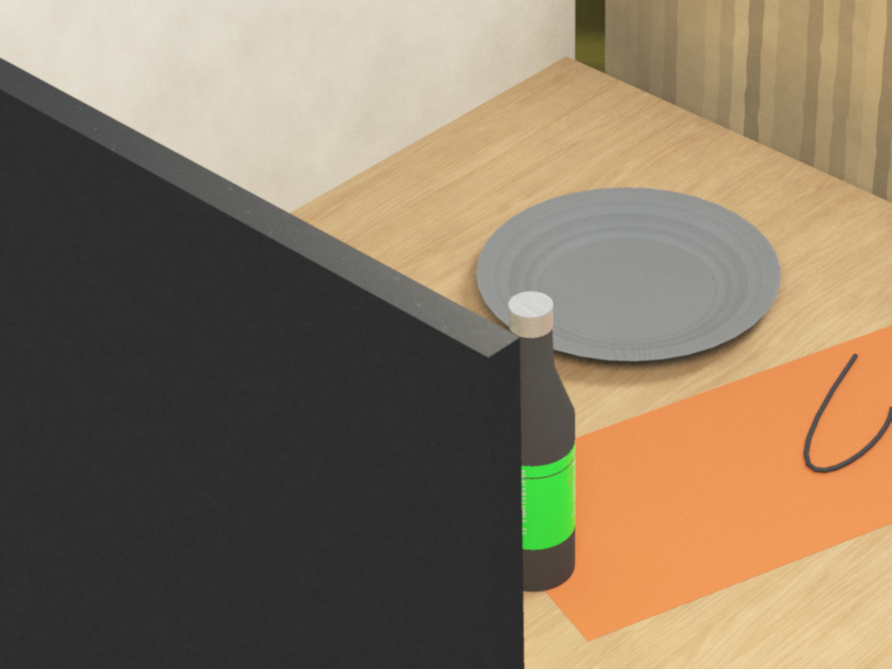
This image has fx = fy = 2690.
estimated 3D distance, the point at (x=299, y=70) to the plate at (x=633, y=271) ... 0.33 m
the plate at (x=633, y=271) z-depth ... 2.23 m
nearer to lens (the bottle at (x=544, y=449) / the point at (x=299, y=70)) ... the bottle at (x=544, y=449)
